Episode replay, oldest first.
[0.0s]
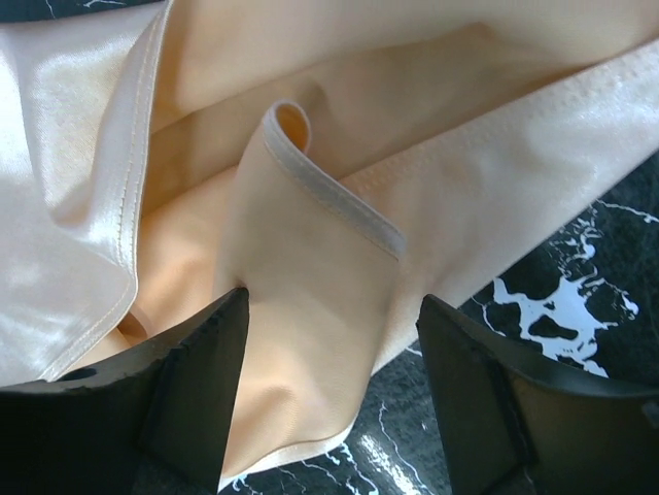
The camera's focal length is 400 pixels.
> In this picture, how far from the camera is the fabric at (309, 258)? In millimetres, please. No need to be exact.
141 mm
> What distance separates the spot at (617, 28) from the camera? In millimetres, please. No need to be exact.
114 mm
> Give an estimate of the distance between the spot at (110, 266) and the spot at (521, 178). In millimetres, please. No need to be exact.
164 mm
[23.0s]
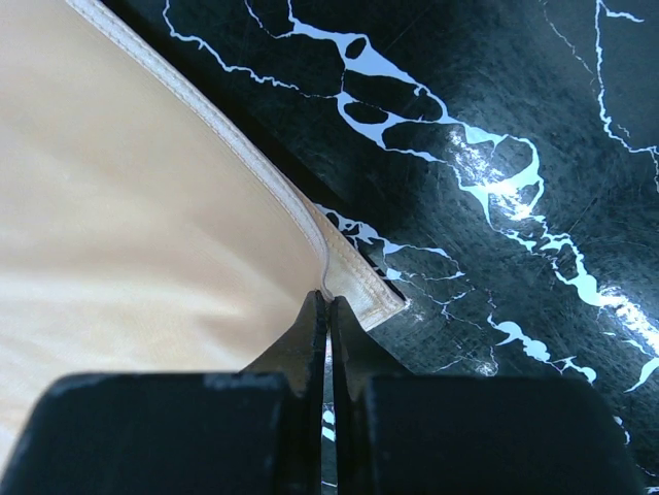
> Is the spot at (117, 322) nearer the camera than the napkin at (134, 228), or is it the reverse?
the napkin at (134, 228)
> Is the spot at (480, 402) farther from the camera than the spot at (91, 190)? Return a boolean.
false
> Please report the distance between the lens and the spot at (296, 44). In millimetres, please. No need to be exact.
128 mm
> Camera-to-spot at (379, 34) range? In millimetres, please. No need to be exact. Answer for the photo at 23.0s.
123 mm
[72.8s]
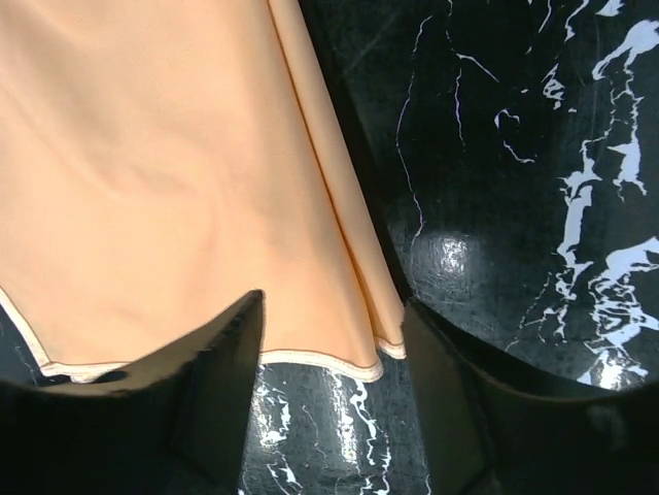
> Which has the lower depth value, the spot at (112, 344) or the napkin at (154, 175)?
the napkin at (154, 175)
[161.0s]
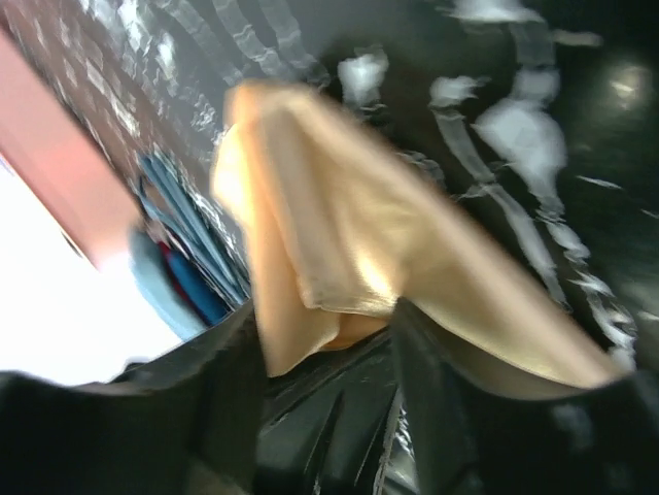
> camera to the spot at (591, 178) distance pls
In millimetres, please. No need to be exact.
85 mm
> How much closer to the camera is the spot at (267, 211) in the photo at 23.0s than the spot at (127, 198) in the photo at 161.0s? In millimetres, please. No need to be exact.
317 mm
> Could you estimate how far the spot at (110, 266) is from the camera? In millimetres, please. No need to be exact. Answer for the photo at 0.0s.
169 mm
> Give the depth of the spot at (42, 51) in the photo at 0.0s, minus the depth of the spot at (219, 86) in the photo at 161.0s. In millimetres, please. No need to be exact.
-34 mm
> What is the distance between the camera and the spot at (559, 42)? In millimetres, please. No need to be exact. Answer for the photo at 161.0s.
74 mm
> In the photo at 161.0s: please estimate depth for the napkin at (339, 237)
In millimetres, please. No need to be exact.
127 mm
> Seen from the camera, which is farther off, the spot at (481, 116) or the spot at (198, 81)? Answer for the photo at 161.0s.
the spot at (198, 81)
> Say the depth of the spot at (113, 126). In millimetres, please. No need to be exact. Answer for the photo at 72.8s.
183 mm
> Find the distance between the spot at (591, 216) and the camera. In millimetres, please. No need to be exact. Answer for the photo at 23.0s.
140 mm
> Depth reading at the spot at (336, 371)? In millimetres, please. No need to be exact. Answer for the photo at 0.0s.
165 mm
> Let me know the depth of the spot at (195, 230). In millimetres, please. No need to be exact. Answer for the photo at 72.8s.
197 mm
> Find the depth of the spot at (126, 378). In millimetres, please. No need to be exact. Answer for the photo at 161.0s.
73 mm
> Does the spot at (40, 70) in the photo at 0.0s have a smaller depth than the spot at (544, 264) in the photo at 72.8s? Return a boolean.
true
